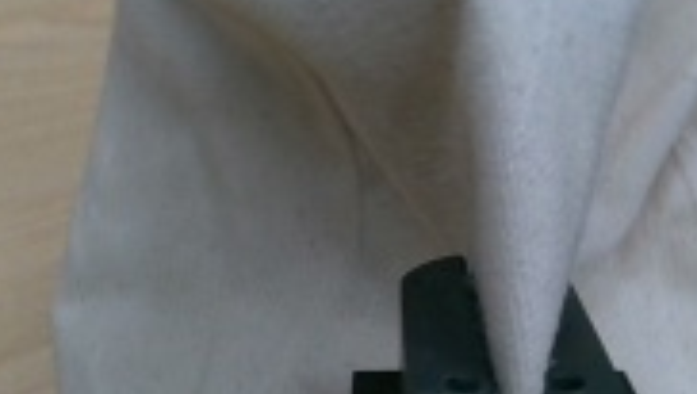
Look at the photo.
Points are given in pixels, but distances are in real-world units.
Let me check the distance from the point at (9, 151) to the point at (101, 32). 48 mm
Let me check the distance from the point at (457, 307) to the point at (480, 82). 26 mm
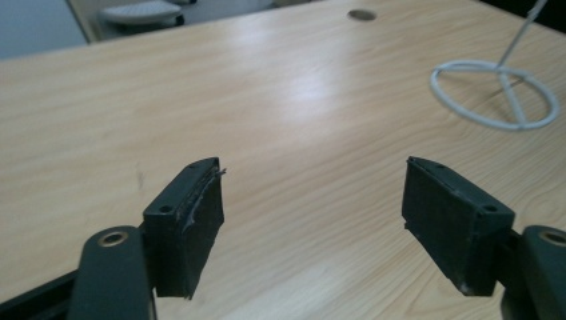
Let me check the distance from the point at (515, 142) to the point at (235, 287). 302 mm
Let me check the distance from the point at (107, 47) to the point at (143, 94). 140 mm
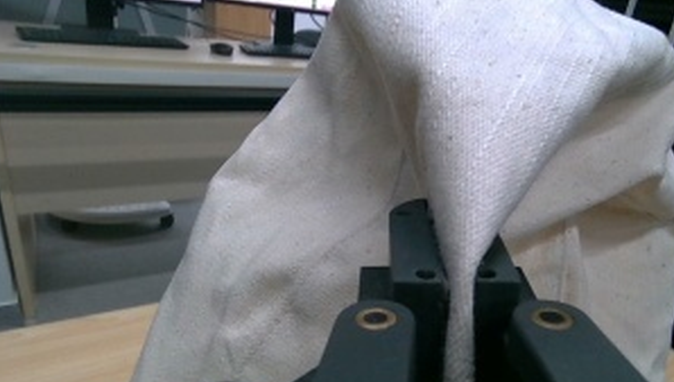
Let me check the distance from the point at (211, 152) to the point at (41, 229). 852 mm
Let me check the distance from the point at (281, 14) to the point at (523, 98). 1896 mm
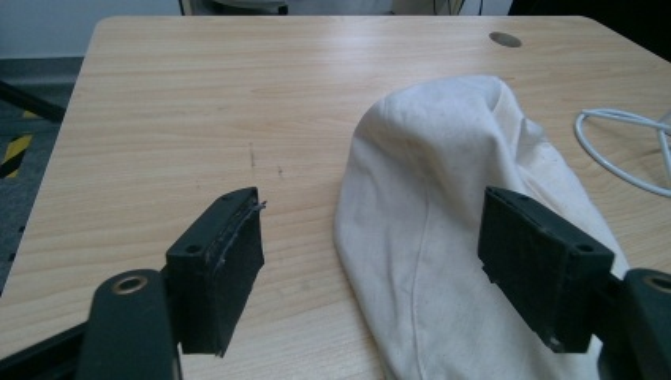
Let me check the distance from the point at (325, 143) to the point at (86, 189). 184 mm
Let me check the distance from the point at (304, 114) to the point at (407, 119). 157 mm
